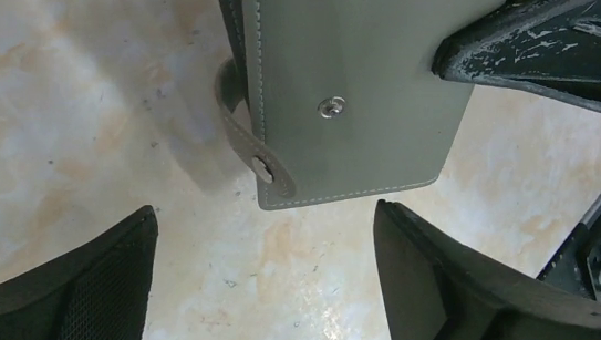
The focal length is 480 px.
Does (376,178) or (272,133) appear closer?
(272,133)

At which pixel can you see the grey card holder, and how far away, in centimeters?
[353, 75], 13.7 centimeters

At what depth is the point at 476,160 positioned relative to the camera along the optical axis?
0.996 ft

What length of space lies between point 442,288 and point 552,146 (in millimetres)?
301

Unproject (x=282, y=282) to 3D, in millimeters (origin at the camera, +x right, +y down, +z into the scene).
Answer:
(-9, 53, 229)

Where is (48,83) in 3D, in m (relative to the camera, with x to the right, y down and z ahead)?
(-0.086, -0.029, 0.156)

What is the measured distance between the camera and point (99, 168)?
0.171 m

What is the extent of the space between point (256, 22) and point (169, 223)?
0.103 meters

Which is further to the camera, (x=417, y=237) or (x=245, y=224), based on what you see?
(x=245, y=224)

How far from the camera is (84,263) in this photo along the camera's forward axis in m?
0.094

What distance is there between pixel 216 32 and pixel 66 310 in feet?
0.448

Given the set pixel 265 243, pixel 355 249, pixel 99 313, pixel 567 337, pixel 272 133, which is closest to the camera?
pixel 567 337

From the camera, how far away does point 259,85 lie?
131mm

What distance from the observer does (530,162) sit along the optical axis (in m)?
0.340

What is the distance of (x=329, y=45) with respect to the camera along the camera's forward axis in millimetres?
126

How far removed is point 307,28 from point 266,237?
12.0cm

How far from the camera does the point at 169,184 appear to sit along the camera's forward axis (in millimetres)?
188

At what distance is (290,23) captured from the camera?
0.119m
